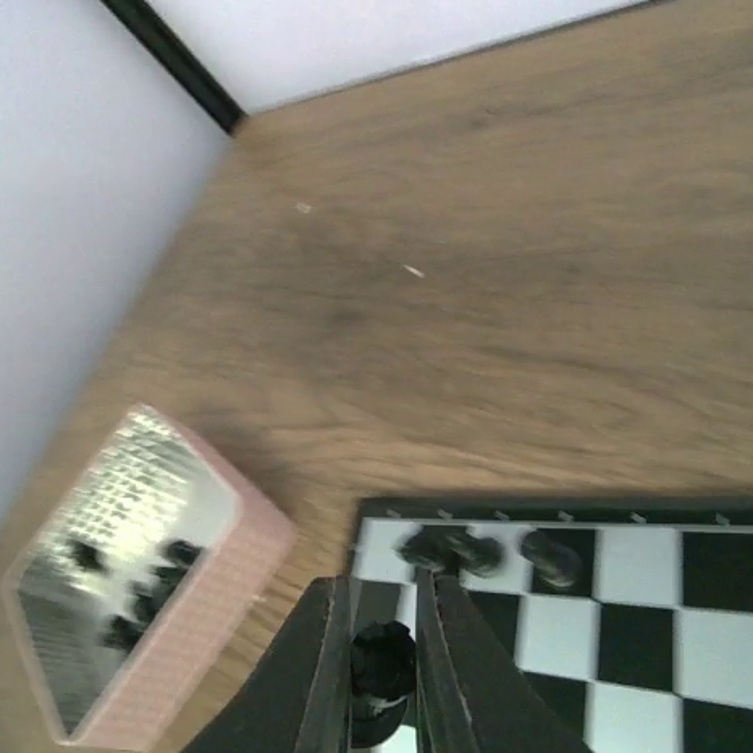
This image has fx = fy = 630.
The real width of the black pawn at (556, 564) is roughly 17 millimeters.
